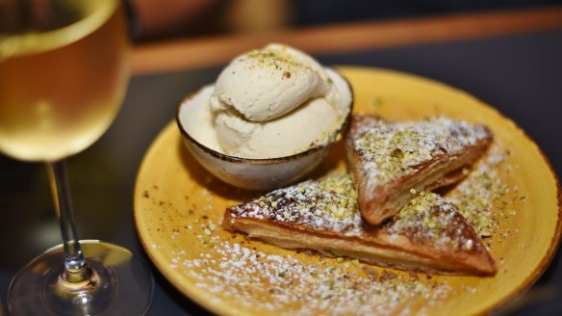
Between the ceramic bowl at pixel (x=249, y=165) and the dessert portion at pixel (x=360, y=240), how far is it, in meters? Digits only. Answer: 0.075
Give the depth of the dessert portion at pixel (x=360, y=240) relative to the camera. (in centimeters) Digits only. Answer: 47.7
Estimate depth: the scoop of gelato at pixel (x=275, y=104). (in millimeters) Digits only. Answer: 512
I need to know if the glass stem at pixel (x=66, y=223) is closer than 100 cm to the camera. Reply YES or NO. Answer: YES
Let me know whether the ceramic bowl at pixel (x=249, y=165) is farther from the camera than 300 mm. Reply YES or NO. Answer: YES
